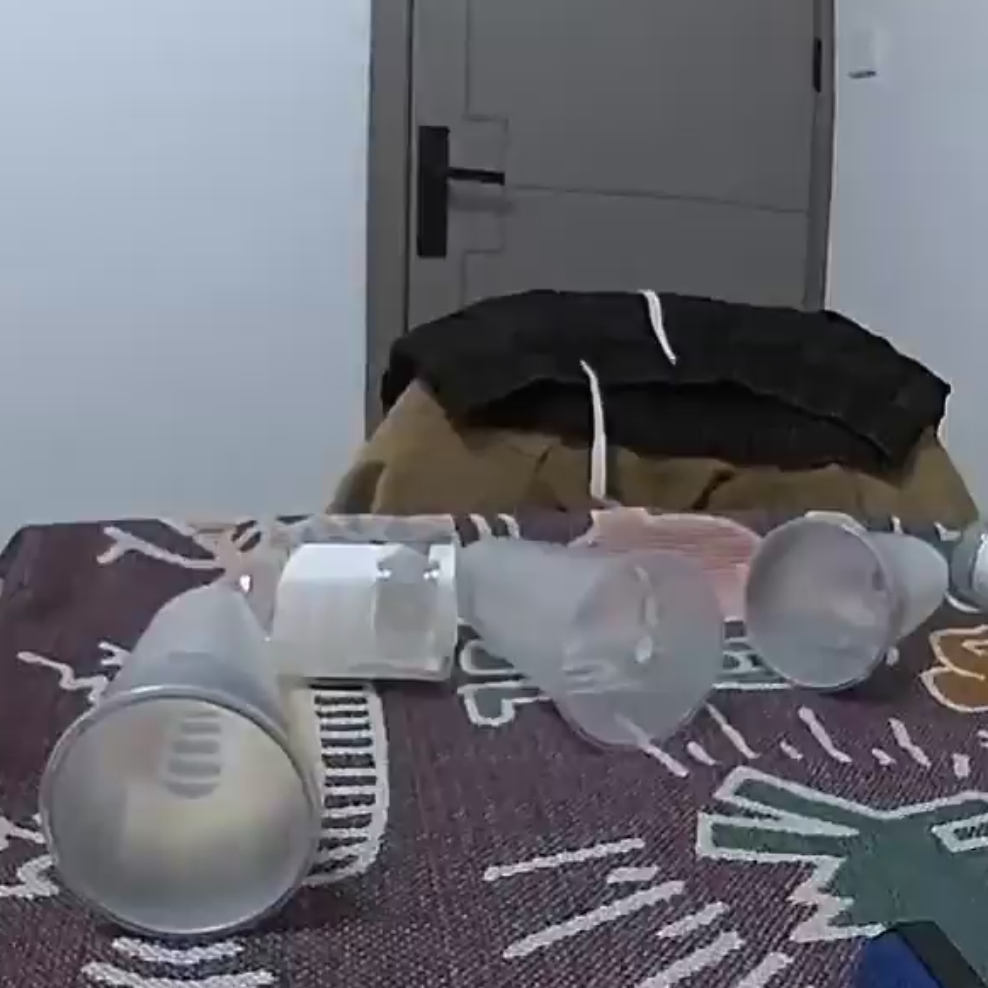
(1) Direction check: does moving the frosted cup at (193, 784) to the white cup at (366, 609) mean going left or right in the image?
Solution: right
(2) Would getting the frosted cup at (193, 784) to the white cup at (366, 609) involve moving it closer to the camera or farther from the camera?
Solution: farther
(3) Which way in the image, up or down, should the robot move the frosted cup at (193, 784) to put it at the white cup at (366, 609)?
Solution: up
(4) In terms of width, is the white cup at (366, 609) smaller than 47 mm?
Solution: No.
